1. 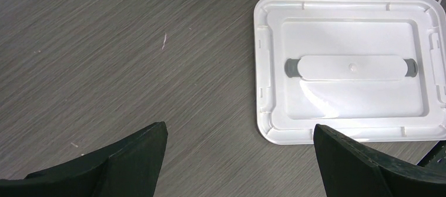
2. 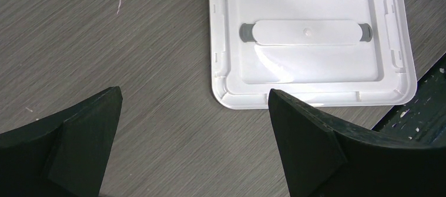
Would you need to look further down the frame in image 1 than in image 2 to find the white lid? Yes
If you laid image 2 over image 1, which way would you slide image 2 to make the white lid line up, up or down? Down
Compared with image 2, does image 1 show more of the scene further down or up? Up
